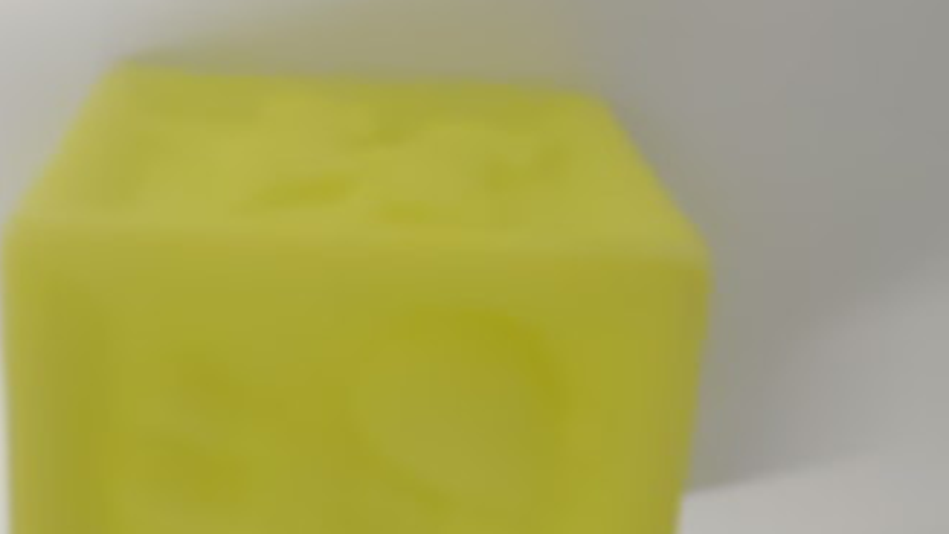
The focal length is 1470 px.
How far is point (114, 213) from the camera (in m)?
0.112
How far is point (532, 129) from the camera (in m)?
0.144
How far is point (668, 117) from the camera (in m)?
0.159
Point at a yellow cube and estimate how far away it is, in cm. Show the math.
Position in the image: (352, 338)
Edges: (12, 444), (683, 465)
Size in pixels = sqrt((683 - 12)^2 + (465 - 444)^2) = 671 px
Real size ≈ 5.3 cm
Distance from the camera = focal length * real size / size in pixels = 1470 * 5.3 / 671 = 11.6 cm
